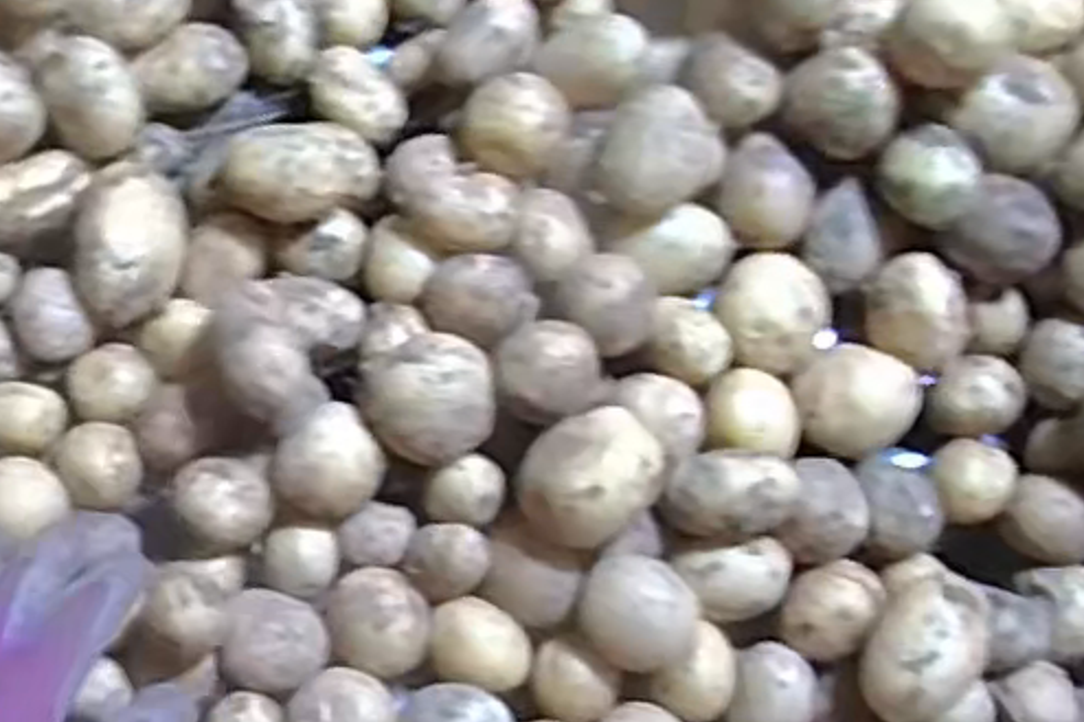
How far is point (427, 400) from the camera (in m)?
0.48
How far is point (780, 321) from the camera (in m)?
0.51
